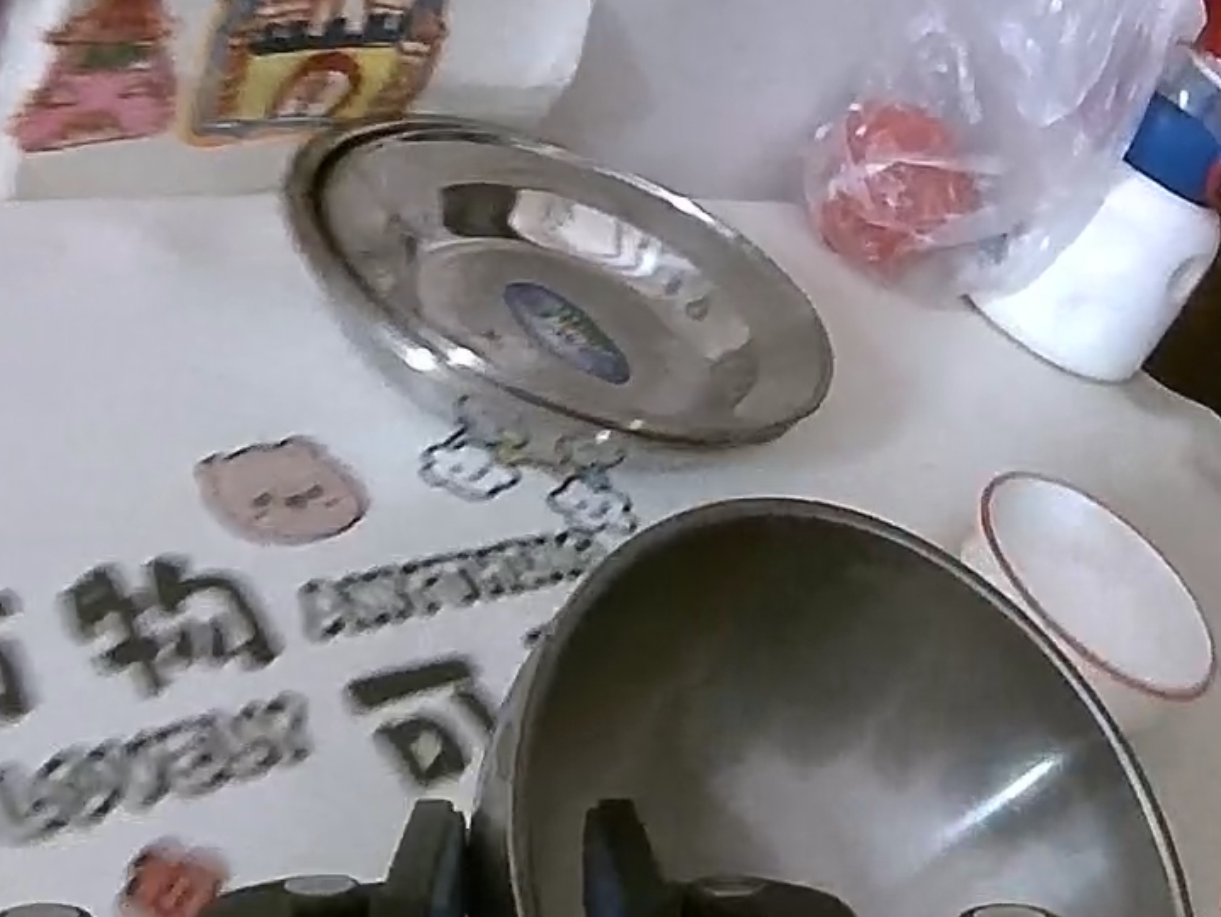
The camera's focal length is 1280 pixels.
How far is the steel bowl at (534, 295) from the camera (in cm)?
35.8
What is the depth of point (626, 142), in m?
0.487
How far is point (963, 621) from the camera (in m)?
0.189
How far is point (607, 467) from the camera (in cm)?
35.4
